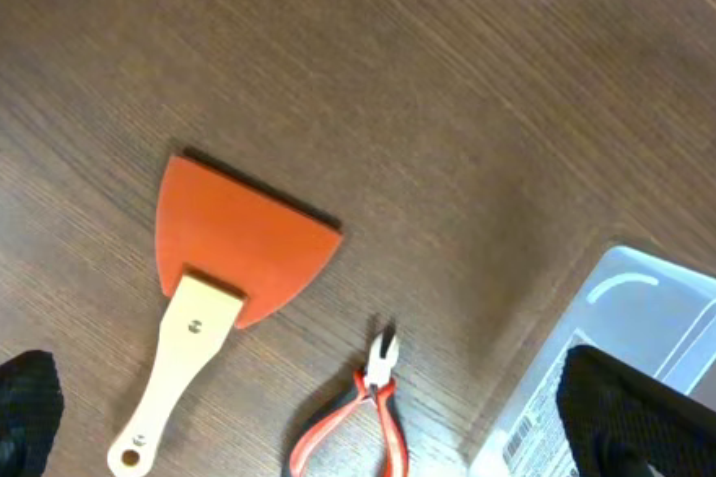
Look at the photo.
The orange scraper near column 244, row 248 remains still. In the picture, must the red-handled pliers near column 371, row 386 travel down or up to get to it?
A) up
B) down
A
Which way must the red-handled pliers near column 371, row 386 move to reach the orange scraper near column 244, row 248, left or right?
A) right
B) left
B
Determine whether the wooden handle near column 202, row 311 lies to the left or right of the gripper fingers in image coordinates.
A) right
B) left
B
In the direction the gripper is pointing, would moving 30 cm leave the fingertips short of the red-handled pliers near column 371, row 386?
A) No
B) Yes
A
